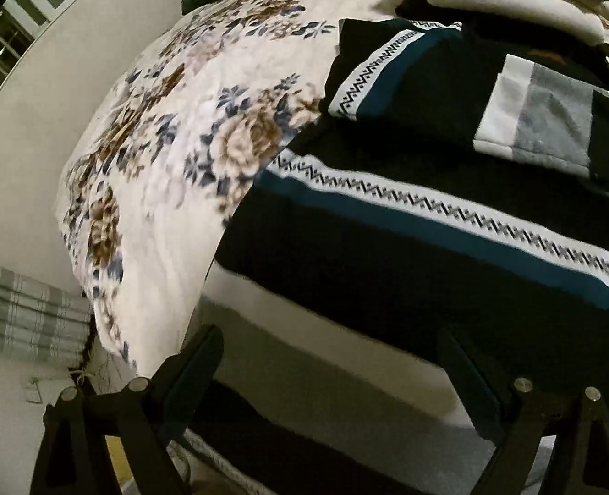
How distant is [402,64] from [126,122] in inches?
21.38

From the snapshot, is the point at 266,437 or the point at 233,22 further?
the point at 233,22

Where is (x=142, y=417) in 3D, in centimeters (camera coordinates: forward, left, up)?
(5.4, 4.4, -4.4)

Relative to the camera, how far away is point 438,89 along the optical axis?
192mm

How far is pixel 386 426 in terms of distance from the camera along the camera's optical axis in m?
0.149

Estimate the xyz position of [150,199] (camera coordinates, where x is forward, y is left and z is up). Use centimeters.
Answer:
(31.8, 19.9, 6.0)

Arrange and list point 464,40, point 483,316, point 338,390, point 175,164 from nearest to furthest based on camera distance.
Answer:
point 483,316 → point 338,390 → point 464,40 → point 175,164

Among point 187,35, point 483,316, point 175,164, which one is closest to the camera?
point 483,316

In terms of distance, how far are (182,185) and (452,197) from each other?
0.272 metres

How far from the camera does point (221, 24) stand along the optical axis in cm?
48.4

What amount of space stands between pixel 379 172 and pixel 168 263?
0.750 ft

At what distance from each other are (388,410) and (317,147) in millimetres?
209

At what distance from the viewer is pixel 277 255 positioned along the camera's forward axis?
0.212 metres

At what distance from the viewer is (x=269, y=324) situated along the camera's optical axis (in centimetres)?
20.2

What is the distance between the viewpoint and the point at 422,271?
0.168 metres

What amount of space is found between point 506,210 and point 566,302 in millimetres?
78

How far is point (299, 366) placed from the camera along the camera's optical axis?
0.185m

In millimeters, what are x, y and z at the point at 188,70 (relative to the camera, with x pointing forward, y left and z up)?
(427, 231, 335)

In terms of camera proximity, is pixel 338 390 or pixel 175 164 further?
pixel 175 164

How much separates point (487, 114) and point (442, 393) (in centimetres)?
21.5

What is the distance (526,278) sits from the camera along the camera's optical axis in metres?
0.137

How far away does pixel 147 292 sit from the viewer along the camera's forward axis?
11.30 inches
